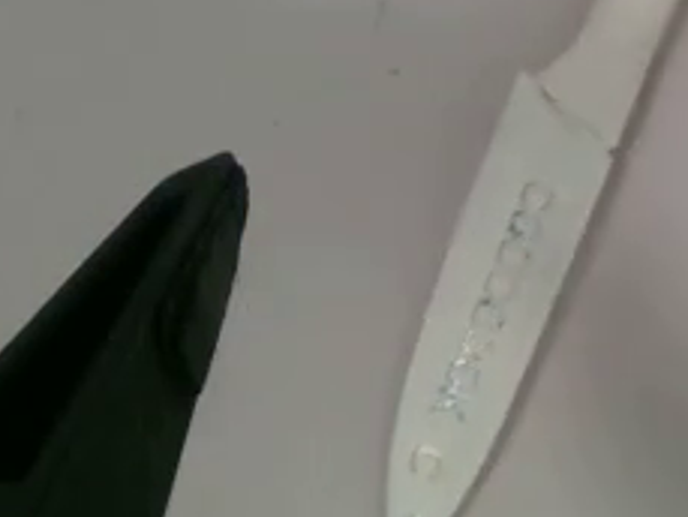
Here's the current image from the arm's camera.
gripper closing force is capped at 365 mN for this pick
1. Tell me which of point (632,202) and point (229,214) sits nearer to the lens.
point (229,214)
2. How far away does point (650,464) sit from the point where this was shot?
~8.4 inches
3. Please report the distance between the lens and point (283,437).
~9.3 inches
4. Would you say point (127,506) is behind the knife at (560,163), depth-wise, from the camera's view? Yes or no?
no
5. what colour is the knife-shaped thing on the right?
white or off-white
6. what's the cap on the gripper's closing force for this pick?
the closing force is capped at 365 mN.
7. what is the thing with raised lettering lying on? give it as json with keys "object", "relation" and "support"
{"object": "thing with raised lettering", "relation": "on", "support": "flat surface"}
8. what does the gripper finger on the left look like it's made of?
plastic, by the look of it
